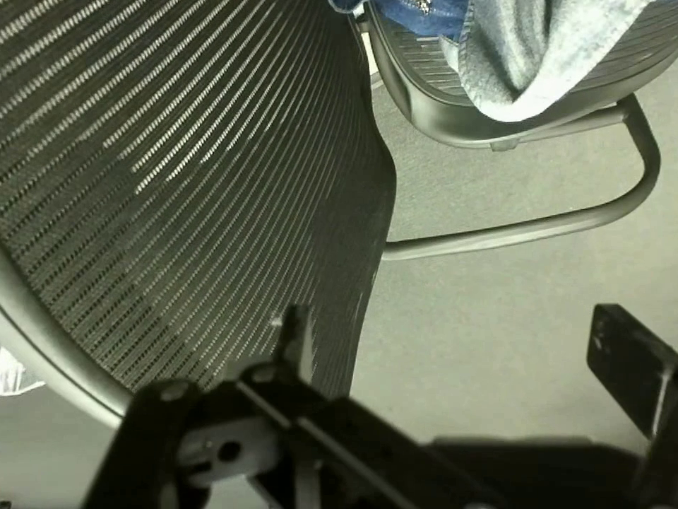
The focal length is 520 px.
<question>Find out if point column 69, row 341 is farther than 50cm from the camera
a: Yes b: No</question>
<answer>b: No</answer>
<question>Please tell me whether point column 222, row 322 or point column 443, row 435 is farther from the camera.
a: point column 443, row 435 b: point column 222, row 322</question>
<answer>a: point column 443, row 435</answer>
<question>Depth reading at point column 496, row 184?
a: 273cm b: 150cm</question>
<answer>b: 150cm</answer>
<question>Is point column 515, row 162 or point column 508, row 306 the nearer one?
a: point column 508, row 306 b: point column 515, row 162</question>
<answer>b: point column 515, row 162</answer>
